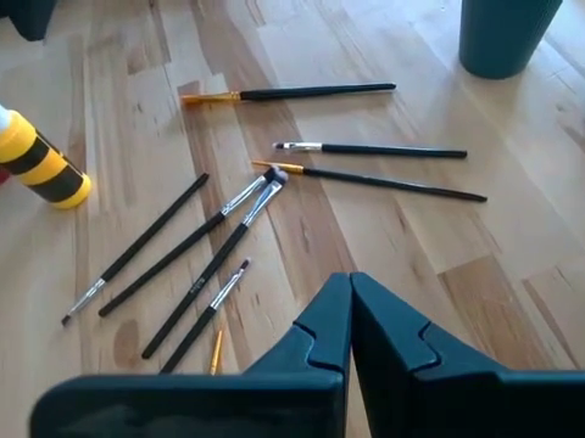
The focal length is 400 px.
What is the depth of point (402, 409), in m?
0.06
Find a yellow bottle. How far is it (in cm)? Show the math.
Location: (5, 135)
Endpoints: (1, 165), (33, 126)
Size in the image = √((33 - 1)² + (165 - 126)²) = 50 px
True size ≈ 3.2 cm
Distance from the camera = focal length × true size / size in the image = 400 × 3.2 / 50 = 25.6 cm
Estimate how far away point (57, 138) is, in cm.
34.7
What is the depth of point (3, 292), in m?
0.28
